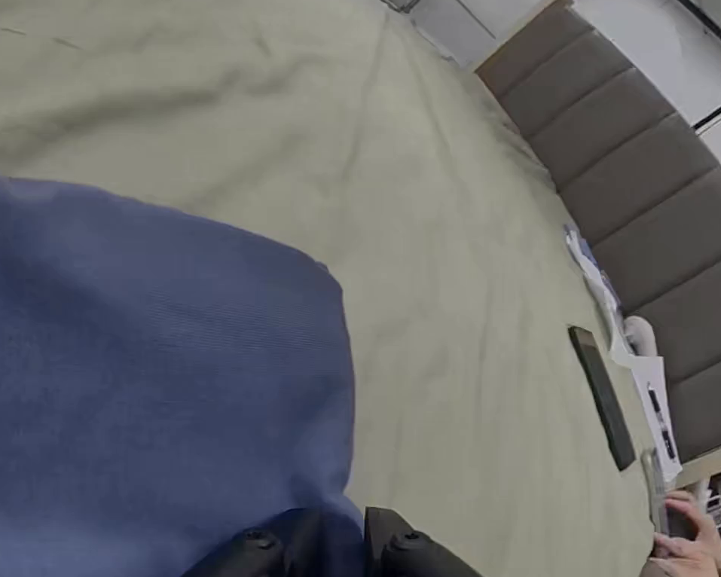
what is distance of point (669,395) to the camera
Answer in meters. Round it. ~0.66m
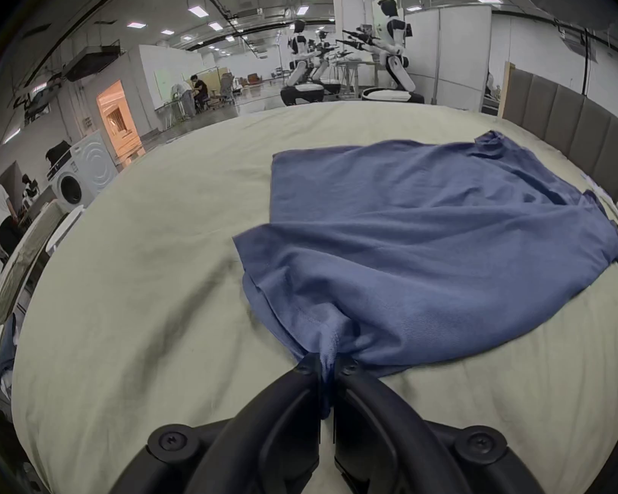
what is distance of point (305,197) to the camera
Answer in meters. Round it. ~0.23m
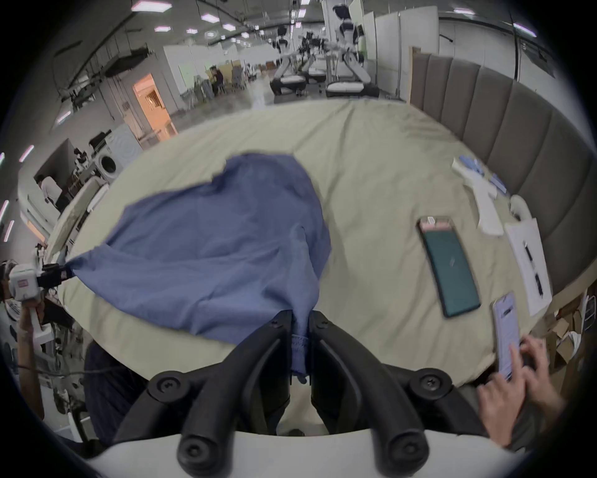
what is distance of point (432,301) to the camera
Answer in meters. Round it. ~0.18m
